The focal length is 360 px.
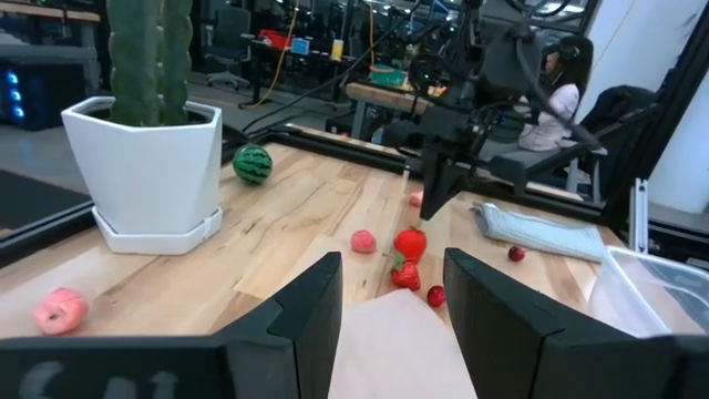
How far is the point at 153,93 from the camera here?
33.9 centimetres

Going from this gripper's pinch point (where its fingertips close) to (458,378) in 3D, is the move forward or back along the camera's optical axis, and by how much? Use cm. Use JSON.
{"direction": "forward", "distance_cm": 19.4}

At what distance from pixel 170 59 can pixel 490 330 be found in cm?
37.6

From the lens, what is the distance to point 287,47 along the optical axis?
3906 mm

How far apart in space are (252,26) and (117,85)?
14.807ft

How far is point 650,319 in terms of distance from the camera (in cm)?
29.8

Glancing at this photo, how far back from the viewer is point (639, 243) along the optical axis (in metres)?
0.608

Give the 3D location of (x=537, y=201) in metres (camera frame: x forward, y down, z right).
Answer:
(0.725, -0.003, 0.365)

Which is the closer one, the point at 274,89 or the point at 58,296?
the point at 58,296

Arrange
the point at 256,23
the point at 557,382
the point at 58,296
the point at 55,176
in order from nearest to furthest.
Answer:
1. the point at 557,382
2. the point at 58,296
3. the point at 55,176
4. the point at 256,23

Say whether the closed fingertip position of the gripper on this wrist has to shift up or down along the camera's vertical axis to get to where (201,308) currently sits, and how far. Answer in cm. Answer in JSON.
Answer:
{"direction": "down", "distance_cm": 7.7}

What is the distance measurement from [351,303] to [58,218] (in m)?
0.320

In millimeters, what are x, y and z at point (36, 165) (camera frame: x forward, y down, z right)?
(2092, -219, -1903)

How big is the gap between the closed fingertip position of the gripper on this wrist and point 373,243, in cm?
35.4

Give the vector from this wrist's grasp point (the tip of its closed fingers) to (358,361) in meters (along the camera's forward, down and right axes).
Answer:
(0.191, 0.115, -0.010)

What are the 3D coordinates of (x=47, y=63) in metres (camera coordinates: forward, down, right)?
(2.540, -0.996, -2.230)

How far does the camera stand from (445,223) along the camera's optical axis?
587 millimetres

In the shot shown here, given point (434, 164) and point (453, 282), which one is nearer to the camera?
point (453, 282)

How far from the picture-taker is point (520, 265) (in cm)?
50.5

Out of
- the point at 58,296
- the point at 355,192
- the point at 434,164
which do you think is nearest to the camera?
the point at 58,296

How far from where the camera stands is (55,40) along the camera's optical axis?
115.33 inches

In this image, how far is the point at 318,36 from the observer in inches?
158.27

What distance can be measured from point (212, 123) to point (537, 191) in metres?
0.688

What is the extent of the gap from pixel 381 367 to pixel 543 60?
0.381 meters

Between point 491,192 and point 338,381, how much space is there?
568 mm

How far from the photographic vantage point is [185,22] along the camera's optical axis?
1.128ft

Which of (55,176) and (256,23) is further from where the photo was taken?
(256,23)
